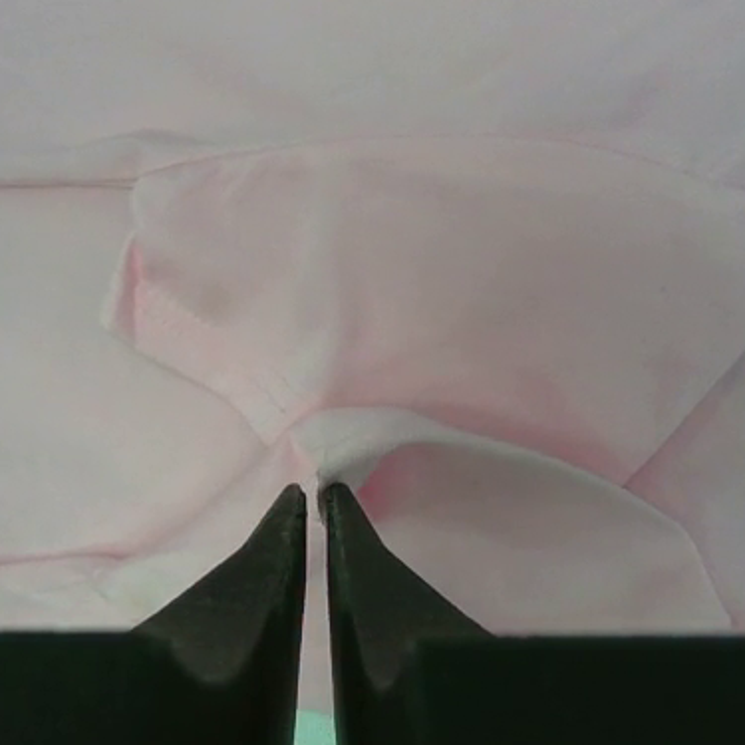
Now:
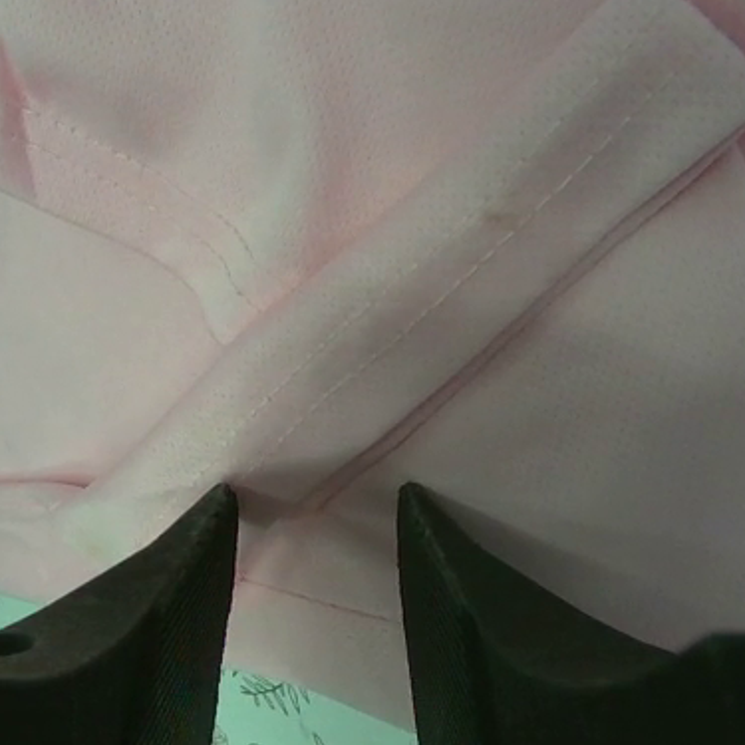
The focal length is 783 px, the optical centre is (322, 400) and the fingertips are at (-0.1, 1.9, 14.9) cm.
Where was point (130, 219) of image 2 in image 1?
[197, 360]
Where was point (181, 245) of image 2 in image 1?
[234, 380]
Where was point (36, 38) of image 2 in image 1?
[159, 245]
